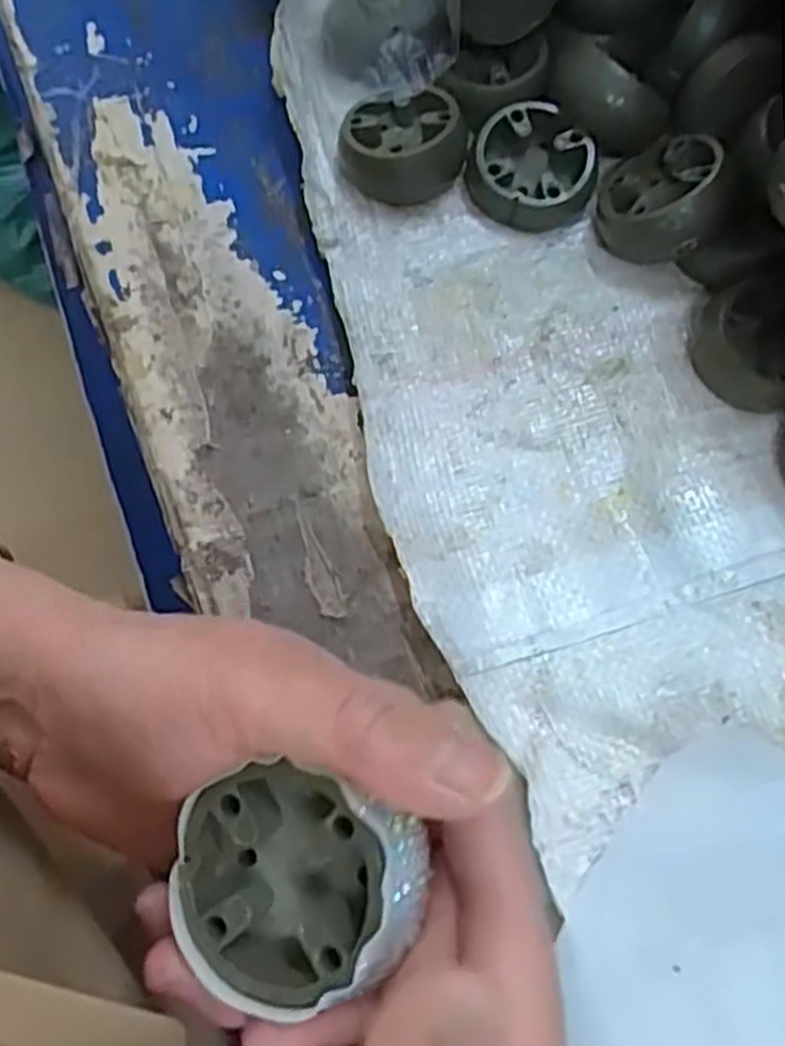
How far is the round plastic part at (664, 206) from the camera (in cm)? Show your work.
Edges: (597, 193), (734, 193)
Actual size ~ 5.5 cm
Apparent size = 734 - 597 = 137 px
Focal length ~ 830 px
Depth = focal length * actual size / apparent size = 830 * 5.5 / 137 = 33.3 cm
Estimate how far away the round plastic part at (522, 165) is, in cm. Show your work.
Edges: (465, 168), (598, 167)
Actual size ~ 5.6 cm
Apparent size = sqrt((598 - 465)**2 + (168 - 167)**2) = 133 px
Depth = focal length * actual size / apparent size = 830 * 5.6 / 133 = 34.9 cm
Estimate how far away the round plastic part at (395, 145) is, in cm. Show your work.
Edges: (337, 145), (466, 145)
Actual size ~ 5.5 cm
Apparent size = 466 - 337 = 129 px
Depth = focal length * actual size / apparent size = 830 * 5.5 / 129 = 35.4 cm
